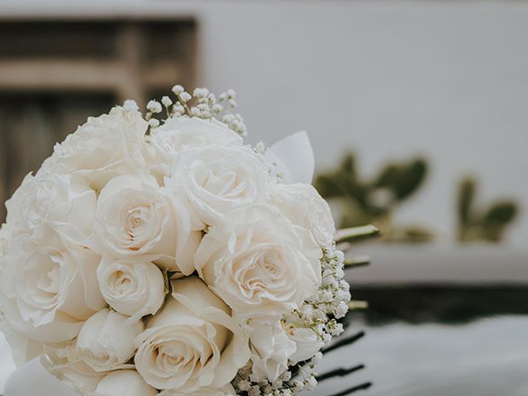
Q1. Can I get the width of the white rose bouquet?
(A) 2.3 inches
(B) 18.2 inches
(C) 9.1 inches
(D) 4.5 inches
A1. C

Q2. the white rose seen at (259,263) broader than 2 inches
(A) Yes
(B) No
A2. A

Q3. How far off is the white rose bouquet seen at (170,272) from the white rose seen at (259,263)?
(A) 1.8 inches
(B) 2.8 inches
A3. B

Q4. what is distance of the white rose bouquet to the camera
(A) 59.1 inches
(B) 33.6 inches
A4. B

